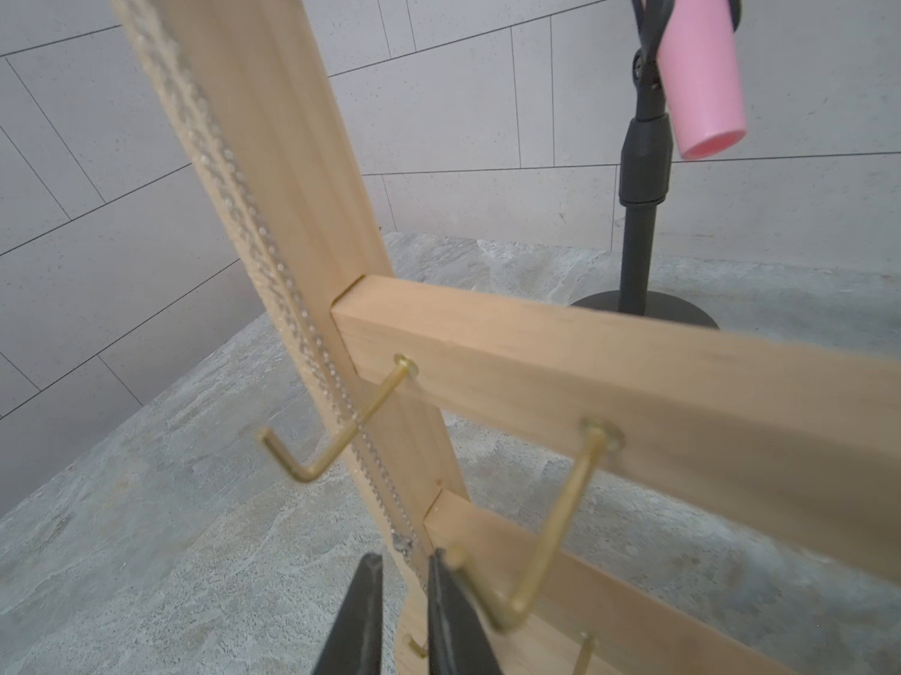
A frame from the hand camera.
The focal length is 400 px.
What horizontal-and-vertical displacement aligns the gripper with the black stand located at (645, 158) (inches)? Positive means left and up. -5.1, 2.9
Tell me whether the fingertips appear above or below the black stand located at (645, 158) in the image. below
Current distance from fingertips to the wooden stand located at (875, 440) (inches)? 3.3
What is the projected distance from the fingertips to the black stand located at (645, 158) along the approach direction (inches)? 6.8
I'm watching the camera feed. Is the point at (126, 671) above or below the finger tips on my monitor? below
